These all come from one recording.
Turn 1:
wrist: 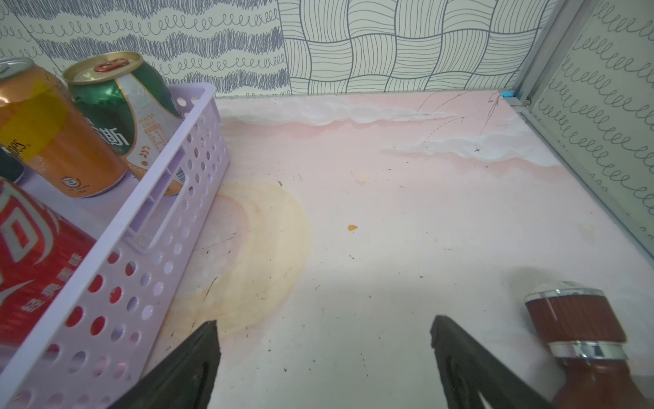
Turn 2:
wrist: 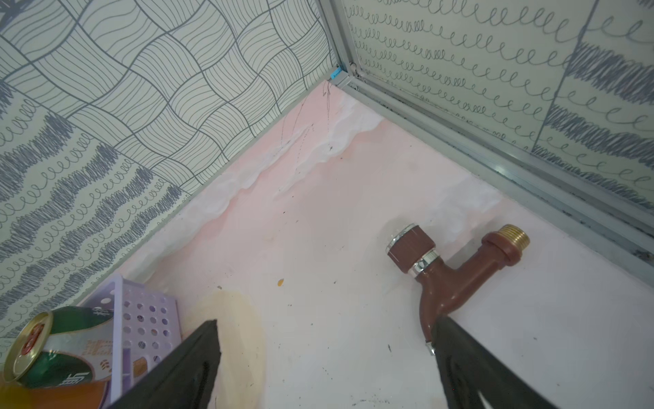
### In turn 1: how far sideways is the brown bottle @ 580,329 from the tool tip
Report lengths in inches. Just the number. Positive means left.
-5.6

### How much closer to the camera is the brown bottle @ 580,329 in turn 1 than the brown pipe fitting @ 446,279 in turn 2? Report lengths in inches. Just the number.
2.2

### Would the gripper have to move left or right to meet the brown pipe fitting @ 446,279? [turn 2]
right

